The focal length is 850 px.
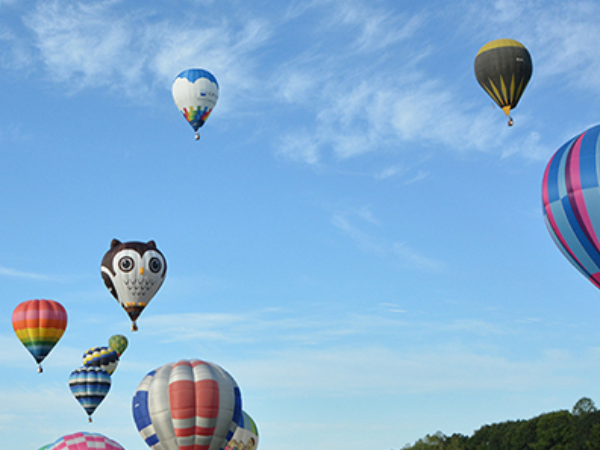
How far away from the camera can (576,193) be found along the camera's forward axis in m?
33.7

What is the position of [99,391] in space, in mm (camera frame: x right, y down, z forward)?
(-16362, 13570, 68085)

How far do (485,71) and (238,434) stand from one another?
123 feet

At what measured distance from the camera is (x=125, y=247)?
166 feet

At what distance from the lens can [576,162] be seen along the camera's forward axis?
34065mm

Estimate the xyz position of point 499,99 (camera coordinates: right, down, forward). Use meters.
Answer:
(9.27, -5.92, 40.61)

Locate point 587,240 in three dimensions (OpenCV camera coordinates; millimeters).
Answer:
(10880, 551, 33601)

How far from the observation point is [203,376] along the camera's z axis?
46.3m

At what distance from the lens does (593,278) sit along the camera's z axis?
3430 cm

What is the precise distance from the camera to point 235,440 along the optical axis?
2601 inches

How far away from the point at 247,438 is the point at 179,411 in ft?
80.9

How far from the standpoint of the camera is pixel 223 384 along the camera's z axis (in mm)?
46733

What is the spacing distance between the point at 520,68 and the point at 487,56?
1.63 m

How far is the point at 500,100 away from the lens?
133 ft

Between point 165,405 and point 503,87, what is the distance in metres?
23.8

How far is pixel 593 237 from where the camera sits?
3336 centimetres
